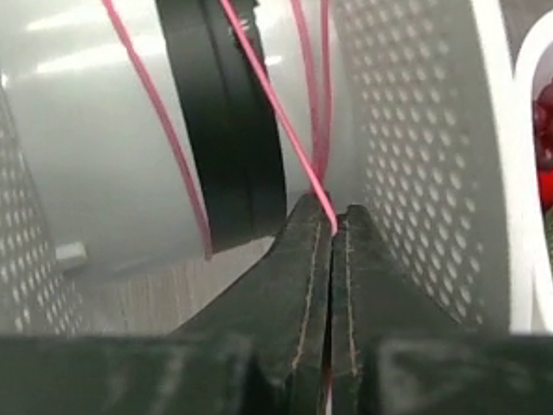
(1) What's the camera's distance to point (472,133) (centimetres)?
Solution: 9.4
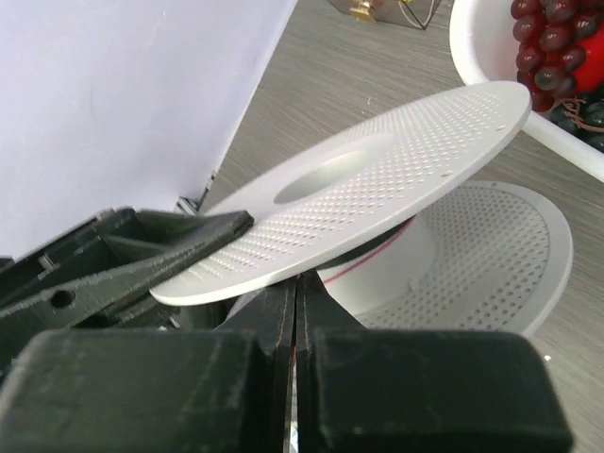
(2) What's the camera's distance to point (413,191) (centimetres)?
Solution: 11.1
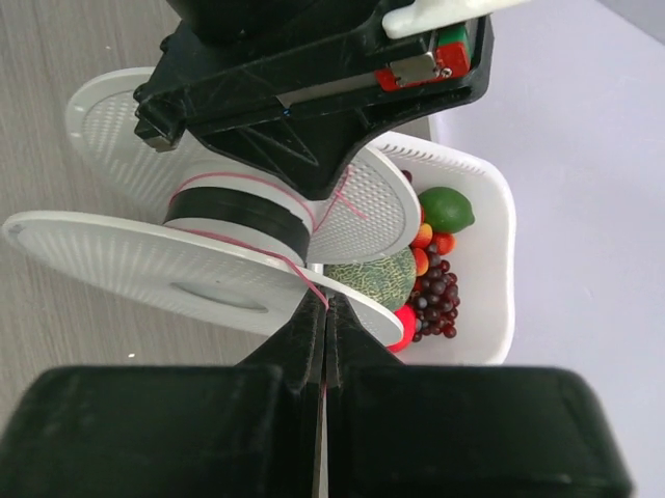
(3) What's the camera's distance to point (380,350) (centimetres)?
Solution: 8.9
